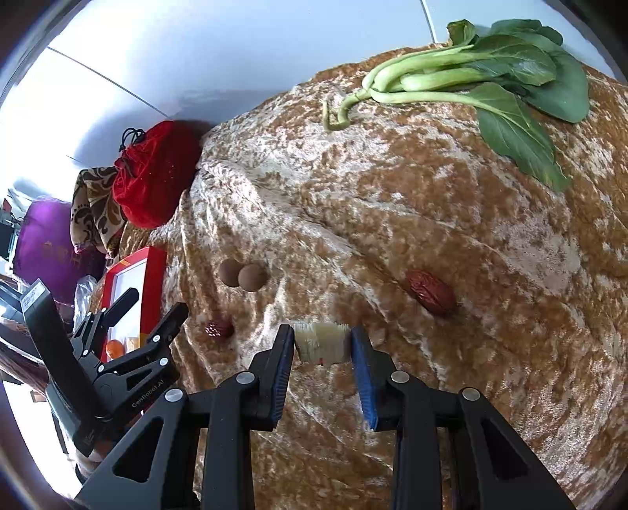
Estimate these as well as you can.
(1) Taking depth into account, what's the distance between the spot at column 265, row 395 and the spot at column 348, row 402?
Solution: around 3.1 inches
(2) How far off is the spot at column 394, row 420 from the spot at column 392, row 377?
Solution: around 0.6 inches
(3) I'd like to know how much farther the spot at column 383, row 81 is than the spot at column 394, row 420 from where the camera is.
Solution: around 3.6 inches
(4) Does the gap between the lens and the spot at column 348, row 402 exceed 2 inches? (Y/N)
Solution: Y
(5) Which is more close to camera, the spot at column 488, row 300 or the spot at column 392, row 377?
Solution: the spot at column 392, row 377
